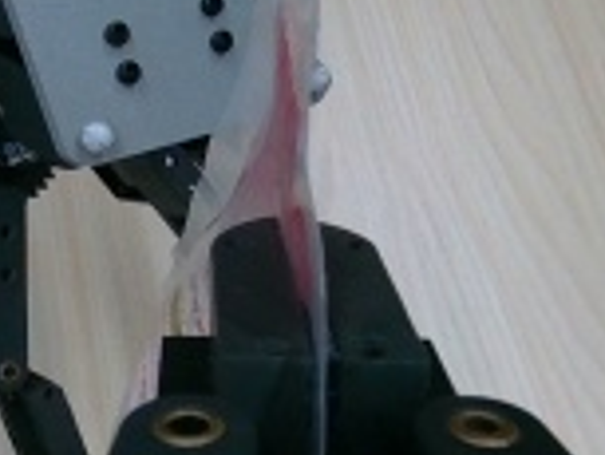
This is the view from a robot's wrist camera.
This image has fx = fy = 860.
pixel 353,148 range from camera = 41.7 cm
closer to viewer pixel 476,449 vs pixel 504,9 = Pixel 476,449
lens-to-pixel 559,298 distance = 41.1 cm
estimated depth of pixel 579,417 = 39.1 cm
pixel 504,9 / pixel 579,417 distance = 21.4 cm
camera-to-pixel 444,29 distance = 45.6 cm
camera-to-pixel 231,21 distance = 17.1 cm
